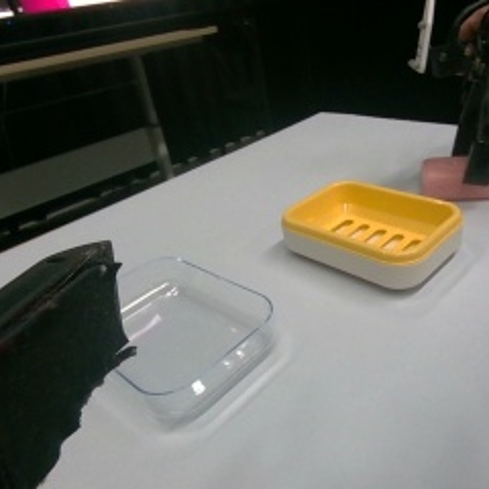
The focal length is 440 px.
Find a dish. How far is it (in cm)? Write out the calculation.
Position in the image: (373, 231)
Opposite edges: (284, 214), (455, 254)
Span in the image = √((455 − 284)² + (254 − 214)²) = 176 px
True span ≈ 14.0 cm
Depth = focal length × true span / span in the image = 440 × 14.0 / 176 = 35.0 cm
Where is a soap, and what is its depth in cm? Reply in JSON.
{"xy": [449, 182], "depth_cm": 42.2}
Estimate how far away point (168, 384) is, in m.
0.272
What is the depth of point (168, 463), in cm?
22.5
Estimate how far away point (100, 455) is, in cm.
23.4
